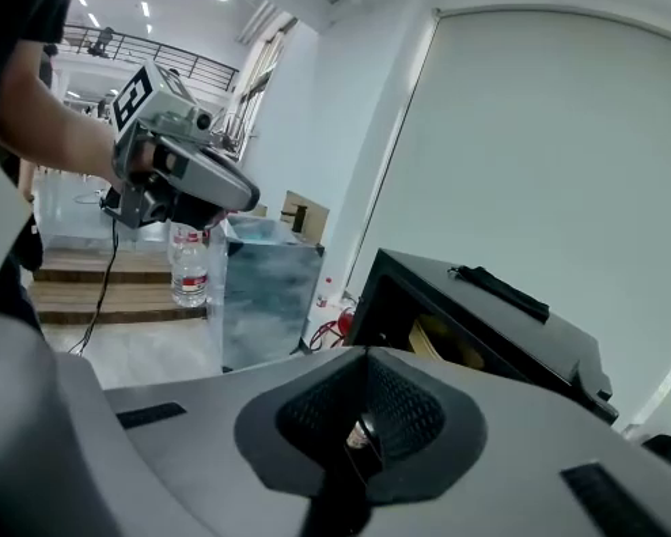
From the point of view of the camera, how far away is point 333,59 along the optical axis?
116.5 centimetres

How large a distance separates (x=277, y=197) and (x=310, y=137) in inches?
23.03

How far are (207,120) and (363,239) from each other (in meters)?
1.130

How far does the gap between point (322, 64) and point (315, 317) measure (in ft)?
6.557

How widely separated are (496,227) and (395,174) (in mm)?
622

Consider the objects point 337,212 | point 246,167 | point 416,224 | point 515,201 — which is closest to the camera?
point 515,201

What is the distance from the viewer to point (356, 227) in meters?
1.232

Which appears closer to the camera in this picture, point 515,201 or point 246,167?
point 515,201

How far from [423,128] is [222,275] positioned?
129.4cm

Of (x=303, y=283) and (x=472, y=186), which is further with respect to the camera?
(x=303, y=283)

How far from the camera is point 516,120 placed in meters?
0.581

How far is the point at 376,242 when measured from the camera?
121.2cm

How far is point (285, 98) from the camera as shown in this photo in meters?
1.702

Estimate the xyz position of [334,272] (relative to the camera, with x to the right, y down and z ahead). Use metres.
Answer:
(-0.005, 0.026, 1.297)

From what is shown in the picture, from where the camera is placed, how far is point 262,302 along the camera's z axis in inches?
43.00

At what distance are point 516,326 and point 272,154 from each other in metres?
2.185

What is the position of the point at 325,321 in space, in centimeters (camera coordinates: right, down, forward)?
(-6.6, 32.9, 127.7)

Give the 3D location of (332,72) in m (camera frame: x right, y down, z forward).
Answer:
(-0.077, -1.458, 1.172)

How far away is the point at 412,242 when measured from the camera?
3.434ft

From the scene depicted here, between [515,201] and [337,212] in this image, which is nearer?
[515,201]

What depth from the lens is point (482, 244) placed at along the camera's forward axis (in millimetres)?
785

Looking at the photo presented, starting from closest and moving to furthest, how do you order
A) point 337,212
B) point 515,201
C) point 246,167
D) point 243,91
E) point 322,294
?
point 515,201, point 337,212, point 322,294, point 246,167, point 243,91

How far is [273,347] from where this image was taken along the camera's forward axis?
129.4 centimetres
